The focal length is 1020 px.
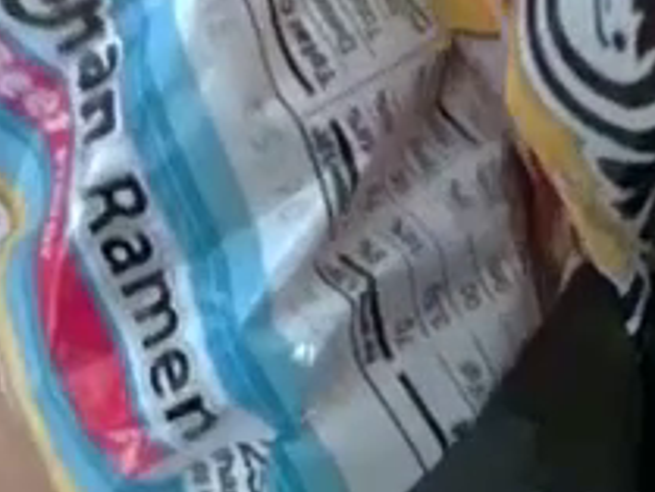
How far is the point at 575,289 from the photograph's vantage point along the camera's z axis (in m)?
0.100

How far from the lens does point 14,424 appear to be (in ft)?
0.798

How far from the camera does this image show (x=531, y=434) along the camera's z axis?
0.071 meters

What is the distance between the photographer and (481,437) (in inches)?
2.80

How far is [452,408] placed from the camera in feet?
0.403

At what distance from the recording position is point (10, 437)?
244 millimetres
